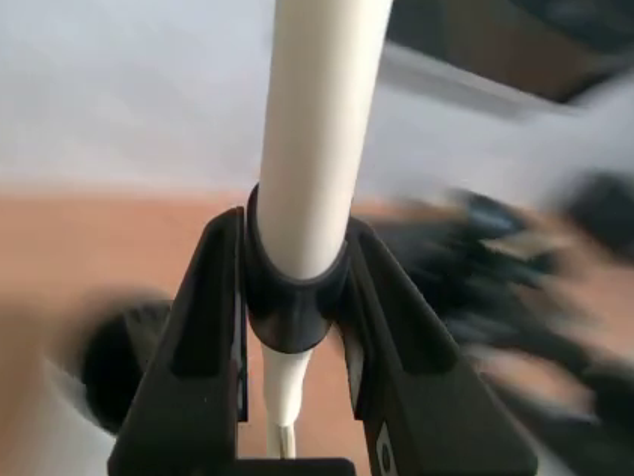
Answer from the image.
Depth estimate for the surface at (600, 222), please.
4.5 ft
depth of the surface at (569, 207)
5.5 ft
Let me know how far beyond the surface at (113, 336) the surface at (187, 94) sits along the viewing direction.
1.2 ft
